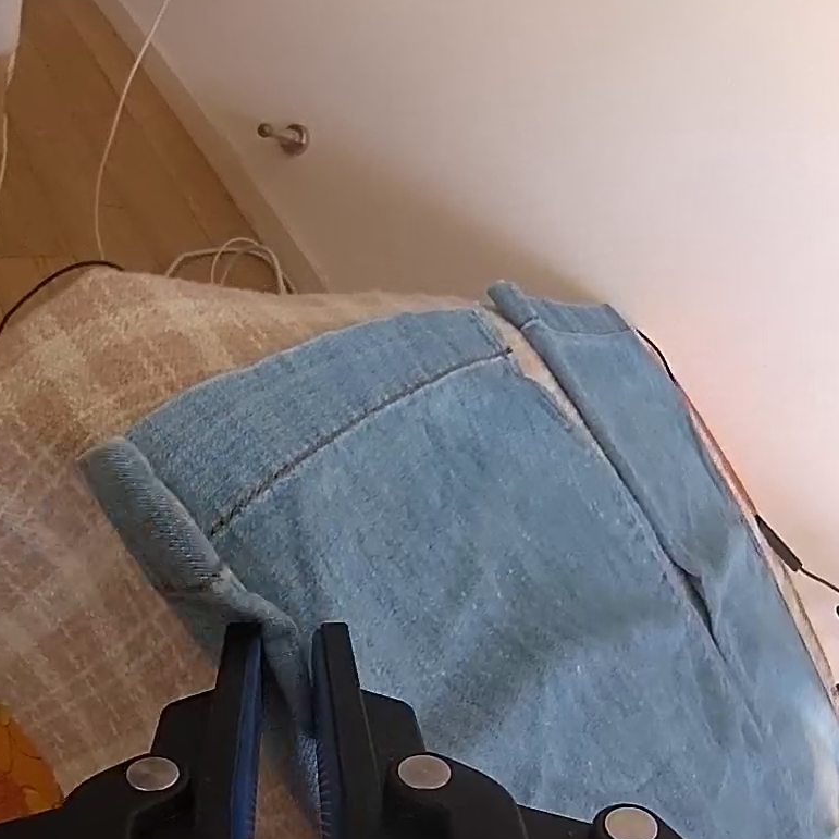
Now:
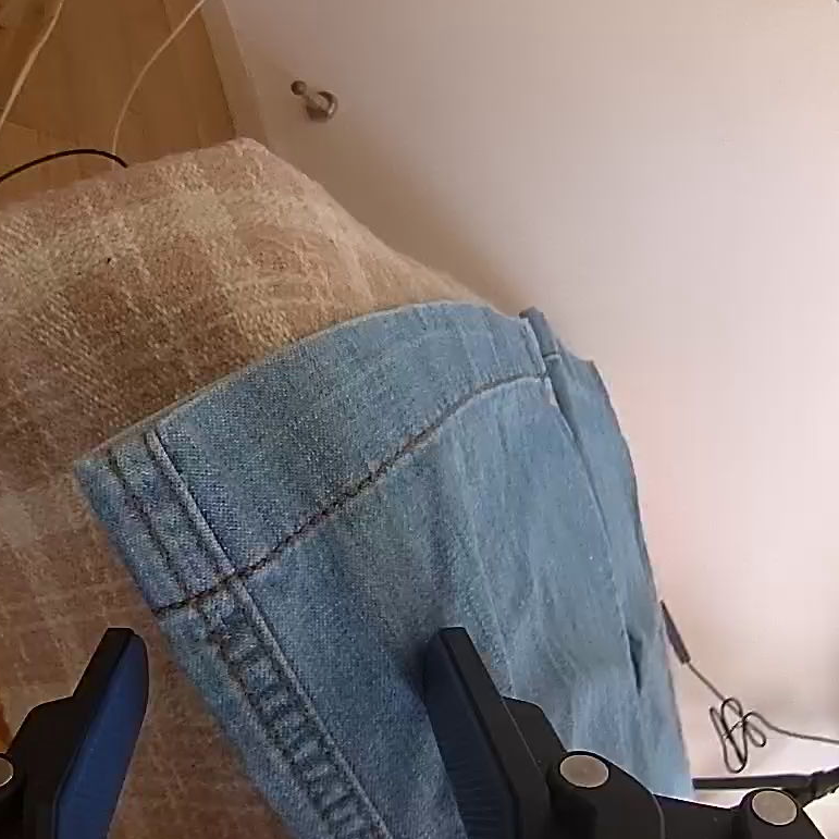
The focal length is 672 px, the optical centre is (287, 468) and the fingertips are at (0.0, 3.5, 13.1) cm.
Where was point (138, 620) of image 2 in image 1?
[120, 690]
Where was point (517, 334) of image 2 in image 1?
[461, 322]
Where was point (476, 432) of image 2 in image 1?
[373, 449]
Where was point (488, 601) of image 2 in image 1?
[400, 603]
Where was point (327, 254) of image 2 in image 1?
[175, 348]
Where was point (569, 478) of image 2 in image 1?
[551, 444]
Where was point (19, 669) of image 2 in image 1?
[59, 750]
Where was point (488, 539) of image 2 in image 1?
[406, 544]
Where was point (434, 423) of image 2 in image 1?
[300, 457]
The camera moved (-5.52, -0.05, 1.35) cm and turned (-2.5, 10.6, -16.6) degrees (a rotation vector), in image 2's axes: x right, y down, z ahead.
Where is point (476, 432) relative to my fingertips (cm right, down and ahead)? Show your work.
Same point in image 1: (373, 449)
Lens distortion: small
Corrected for the turn = (373, 449) rotated by (2.5, -10.6, 16.6) degrees = (256, 428)
Parallax in x = 256 - 476 = -220 px
Pixels from centre = 256 - 287 = -31 px
Depth = (focal length * move right - pixels from centre * move ahead) / parallax = (672 * (-5.52) - (-31) * 1.35) / (-220) = (-3709.44 - (-41.85)) / (-220) = -3667.59 / (-220) = 16.7 cm
Right of the camera = (x - centre x) * depth / focal length = (476 - 287) * 16.7 / 672 = 4.7 cm
Down from the camera = (y - centre y) * depth / focal length = (432 - 468) * 16.7 / 672 = -0.9 cm
Offset = (right, down, depth) - fingertips = (4.7, -0.9, 16.7) - (0.0, 3.5, 13.1) = (4.7, -4.4, 3.6) cm
If I closed now, would that point be between the fingertips? no
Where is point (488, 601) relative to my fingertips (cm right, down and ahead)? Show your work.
Same point in image 1: (400, 603)
Lens distortion: small
Corrected for the turn = (400, 603) rotated by (2.5, -10.6, 16.6) degrees = (238, 580)
Parallax in x = 238 - 488 = -250 px
Pixels from centre = 238 - 287 = -49 px
Depth = (focal length * move right - pixels from centre * move ahead) / parallax = (672 * (-5.52) - (-49) * 1.35) / (-250) = (-3709.44 - (-66.15)) / (-250) = -3643.29 / (-250) = 14.6 cm
Right of the camera ~ 4.6 cm
Down from the camera ~ 3.0 cm
Offset = (right, down, depth) - fingertips = (4.6, 3.0, 14.6) - (0.0, 3.5, 13.1) = (4.6, -0.5, 1.5) cm
If I closed now, would that point be between the fingertips? no
